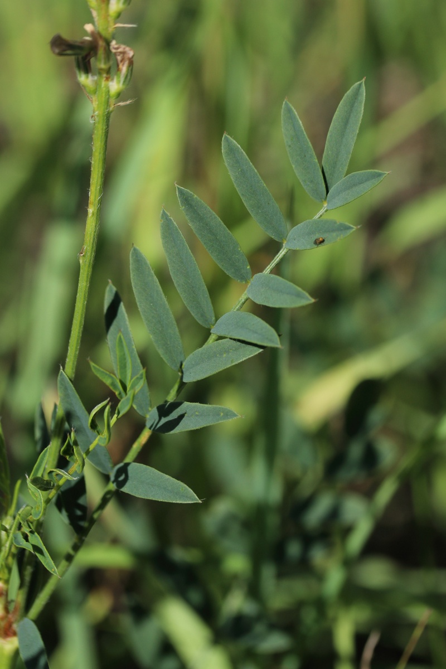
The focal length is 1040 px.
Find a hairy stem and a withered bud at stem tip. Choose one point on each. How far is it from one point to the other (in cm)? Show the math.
Hairy stem: pixel (90, 230), depth ≈ 16.7 cm
Withered bud at stem tip: pixel (72, 46), depth ≈ 16.2 cm
Gap in the image plane ≈ 2.8 cm
Depth gap = 16.7 − 16.2 = 0.5 cm
Total distance = √(gap in the image plane² + depth gap²) = √(2.8² + 0.5²) = 2.8 cm
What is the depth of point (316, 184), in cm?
19.5
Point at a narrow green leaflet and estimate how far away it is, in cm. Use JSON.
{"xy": [113, 331], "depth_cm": 19.2}
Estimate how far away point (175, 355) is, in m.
0.197
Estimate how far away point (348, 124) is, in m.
0.187
